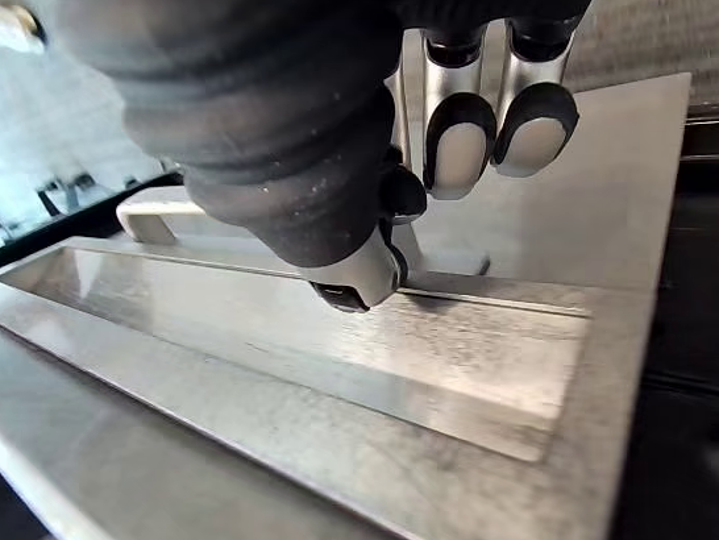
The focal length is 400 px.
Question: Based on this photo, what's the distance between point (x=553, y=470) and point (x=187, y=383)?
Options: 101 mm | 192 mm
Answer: 101 mm

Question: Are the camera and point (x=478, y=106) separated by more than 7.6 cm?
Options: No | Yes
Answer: Yes

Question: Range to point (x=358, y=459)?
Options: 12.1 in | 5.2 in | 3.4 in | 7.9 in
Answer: 3.4 in

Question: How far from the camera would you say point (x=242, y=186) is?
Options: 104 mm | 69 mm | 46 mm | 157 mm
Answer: 69 mm

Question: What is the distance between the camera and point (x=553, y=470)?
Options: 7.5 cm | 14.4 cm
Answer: 7.5 cm

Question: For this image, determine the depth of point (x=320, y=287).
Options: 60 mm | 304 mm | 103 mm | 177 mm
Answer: 103 mm

